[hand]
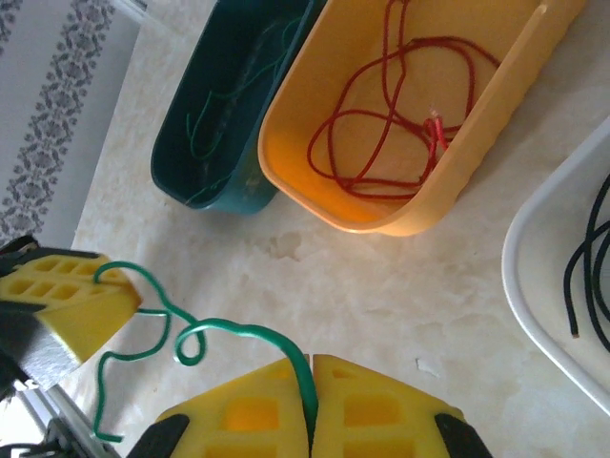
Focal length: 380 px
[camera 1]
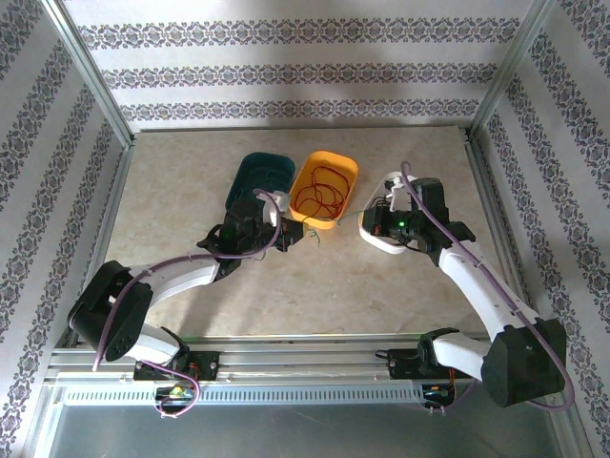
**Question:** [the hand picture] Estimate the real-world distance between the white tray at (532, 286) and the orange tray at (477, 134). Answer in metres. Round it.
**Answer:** 0.09m.

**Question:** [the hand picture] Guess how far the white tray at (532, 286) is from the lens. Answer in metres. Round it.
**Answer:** 0.18m.

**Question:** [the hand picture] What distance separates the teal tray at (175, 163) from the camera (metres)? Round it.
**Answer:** 0.42m.

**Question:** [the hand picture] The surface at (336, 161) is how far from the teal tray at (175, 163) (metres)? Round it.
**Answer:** 0.20m.

